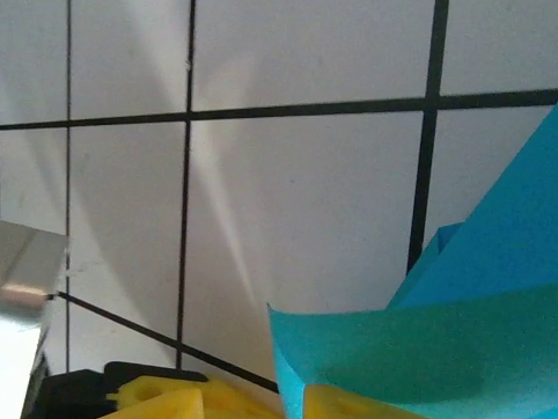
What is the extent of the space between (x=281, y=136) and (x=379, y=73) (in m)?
0.039

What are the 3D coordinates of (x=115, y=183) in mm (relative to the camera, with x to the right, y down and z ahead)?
(-82, -13, 224)

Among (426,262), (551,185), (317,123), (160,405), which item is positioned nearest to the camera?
(160,405)

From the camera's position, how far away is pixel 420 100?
134 millimetres

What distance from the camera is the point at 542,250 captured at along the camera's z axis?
11.1cm

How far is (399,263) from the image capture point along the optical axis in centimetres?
13.8

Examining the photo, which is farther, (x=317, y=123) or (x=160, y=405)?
(x=317, y=123)

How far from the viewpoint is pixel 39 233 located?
0.120 m

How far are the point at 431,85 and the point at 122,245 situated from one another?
0.159m

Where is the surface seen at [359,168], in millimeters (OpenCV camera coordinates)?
(25, -13, 145)

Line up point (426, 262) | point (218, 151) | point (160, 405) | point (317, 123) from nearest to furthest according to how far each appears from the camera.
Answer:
1. point (160, 405)
2. point (426, 262)
3. point (317, 123)
4. point (218, 151)

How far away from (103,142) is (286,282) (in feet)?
0.423

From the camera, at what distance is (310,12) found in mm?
155

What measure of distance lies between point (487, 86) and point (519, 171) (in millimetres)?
25

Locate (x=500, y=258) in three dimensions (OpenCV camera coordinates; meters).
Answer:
(0.054, 0.012, 0.116)

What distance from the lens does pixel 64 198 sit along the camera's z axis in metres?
0.255

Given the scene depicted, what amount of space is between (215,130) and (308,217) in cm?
5.5

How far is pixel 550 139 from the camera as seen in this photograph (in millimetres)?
111

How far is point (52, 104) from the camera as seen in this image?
261mm

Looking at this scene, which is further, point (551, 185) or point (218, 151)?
point (218, 151)

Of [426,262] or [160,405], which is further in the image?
[426,262]

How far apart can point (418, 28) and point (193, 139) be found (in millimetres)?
95

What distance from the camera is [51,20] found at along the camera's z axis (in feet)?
0.847
